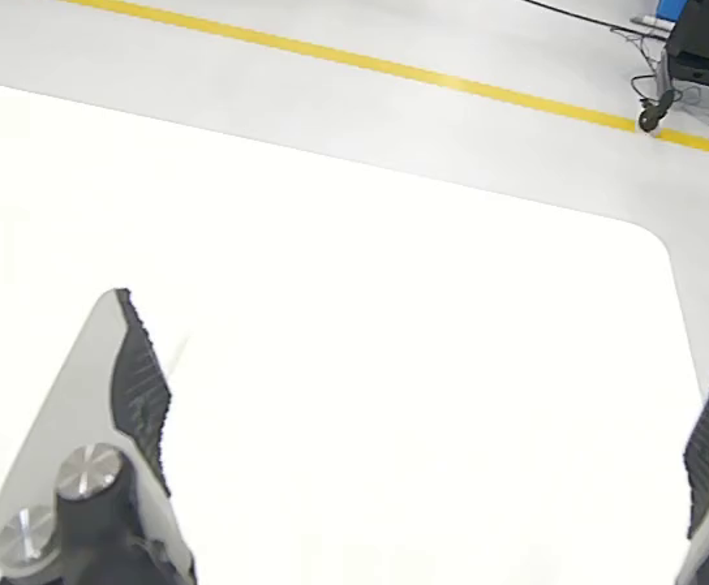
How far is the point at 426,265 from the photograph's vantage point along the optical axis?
42.7 centimetres

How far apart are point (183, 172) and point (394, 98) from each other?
1.60 m

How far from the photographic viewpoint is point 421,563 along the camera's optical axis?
295 mm

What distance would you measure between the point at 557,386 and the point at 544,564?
10.8cm

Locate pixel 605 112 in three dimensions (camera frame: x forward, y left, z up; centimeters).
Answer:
(205.4, -88.6, 63.7)

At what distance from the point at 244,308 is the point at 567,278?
0.23 metres

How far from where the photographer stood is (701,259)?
1545mm

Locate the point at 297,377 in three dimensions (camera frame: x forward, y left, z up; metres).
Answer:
(0.357, 0.029, -0.045)

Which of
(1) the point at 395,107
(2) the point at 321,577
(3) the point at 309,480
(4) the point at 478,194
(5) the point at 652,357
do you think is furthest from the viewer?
(1) the point at 395,107

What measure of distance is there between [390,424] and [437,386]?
0.04m

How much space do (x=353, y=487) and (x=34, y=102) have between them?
407mm

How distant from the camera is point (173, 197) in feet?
1.47

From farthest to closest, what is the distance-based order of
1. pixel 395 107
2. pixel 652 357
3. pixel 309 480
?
pixel 395 107
pixel 652 357
pixel 309 480

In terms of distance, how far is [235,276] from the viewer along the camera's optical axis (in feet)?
1.32

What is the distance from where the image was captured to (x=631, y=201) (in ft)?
5.57

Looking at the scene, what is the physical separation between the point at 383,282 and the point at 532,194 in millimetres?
1359

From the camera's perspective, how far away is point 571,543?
0.31 meters

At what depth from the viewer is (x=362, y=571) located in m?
0.29

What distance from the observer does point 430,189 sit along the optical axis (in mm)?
483

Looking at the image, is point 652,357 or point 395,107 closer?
point 652,357

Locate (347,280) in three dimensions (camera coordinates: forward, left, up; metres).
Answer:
(0.410, 0.001, 0.011)

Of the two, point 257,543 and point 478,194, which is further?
point 478,194

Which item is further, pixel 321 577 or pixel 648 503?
pixel 648 503
